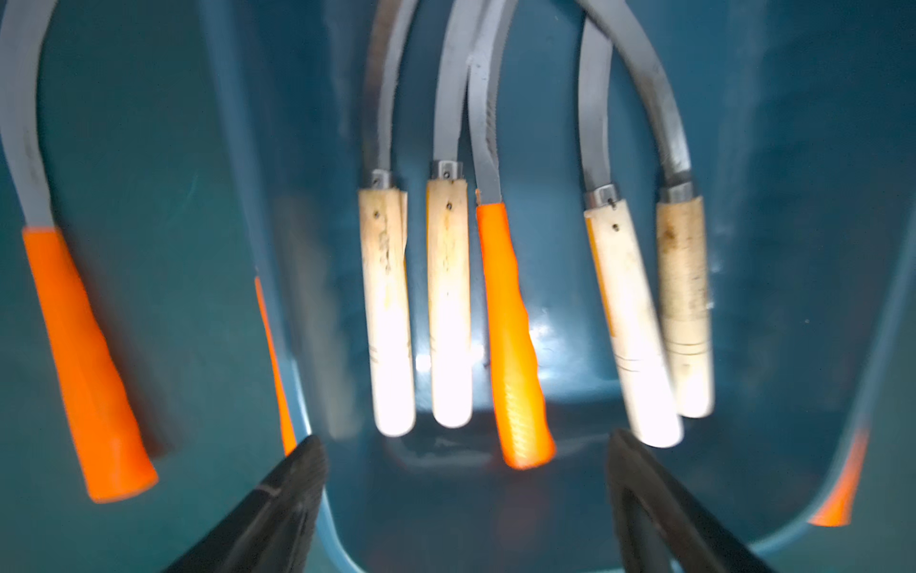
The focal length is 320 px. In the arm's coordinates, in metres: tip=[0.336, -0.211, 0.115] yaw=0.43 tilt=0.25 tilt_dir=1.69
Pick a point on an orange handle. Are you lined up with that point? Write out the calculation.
Orange handle: at (526, 438)
Going straight down, the gripper lands at: (443, 345)
Gap right in the image ≈ 0.047 m
Gap up in the image ≈ -0.055 m
Image right, in the arm's axes = (cos(yaw), sin(yaw)) = (cos(0.43), sin(0.43)) = (0.909, 0.417)
Image up, in the arm's axes = (-sin(yaw), cos(yaw)) = (-0.417, 0.909)
Move = gap right × image right + gap up × image up = 0.047 × (0.909, 0.417) + (-0.055) × (-0.417, 0.909) = (0.066, -0.030) m
Goal = tip + move = (0.336, -0.211) + (0.066, -0.030) = (0.402, -0.241) m
Length of the move = √(0.066² + (-0.030)²) = 0.072 m
Lined up (within 0.02 m)? 0.072 ≥ 0.02, so no
